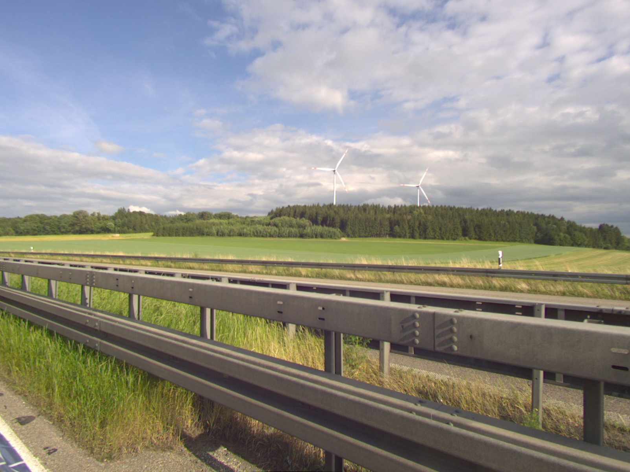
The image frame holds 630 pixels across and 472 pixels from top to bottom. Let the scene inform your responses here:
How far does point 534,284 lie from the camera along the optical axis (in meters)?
14.0

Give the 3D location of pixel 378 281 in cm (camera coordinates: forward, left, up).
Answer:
(1731, -276, -191)

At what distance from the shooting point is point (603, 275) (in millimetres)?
12811

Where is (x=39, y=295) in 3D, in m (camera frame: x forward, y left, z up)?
(5.78, 4.18, -0.88)

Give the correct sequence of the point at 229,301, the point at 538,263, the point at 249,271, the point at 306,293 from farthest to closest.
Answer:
the point at 249,271 > the point at 538,263 > the point at 306,293 > the point at 229,301

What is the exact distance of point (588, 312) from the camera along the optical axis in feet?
30.7

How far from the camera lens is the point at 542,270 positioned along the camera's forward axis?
14535 millimetres

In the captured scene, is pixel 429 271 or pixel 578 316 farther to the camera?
pixel 429 271

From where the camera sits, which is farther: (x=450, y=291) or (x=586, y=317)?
(x=450, y=291)

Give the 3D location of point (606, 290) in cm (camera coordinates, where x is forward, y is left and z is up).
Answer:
(1264, -901, -163)

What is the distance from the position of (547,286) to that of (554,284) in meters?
0.24

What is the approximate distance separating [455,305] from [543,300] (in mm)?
2729

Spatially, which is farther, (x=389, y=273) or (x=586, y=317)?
(x=389, y=273)

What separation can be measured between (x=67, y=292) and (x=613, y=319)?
1078 cm

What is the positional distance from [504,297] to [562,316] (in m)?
3.05

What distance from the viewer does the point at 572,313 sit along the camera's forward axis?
925 centimetres

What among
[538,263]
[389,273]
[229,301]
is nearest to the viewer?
[229,301]

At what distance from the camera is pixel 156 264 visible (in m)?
29.5

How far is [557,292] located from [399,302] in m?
5.99

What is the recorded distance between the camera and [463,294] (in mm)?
12758

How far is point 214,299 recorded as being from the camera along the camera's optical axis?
11.8 m

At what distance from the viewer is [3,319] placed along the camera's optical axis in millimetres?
5882

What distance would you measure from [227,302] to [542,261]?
11030mm
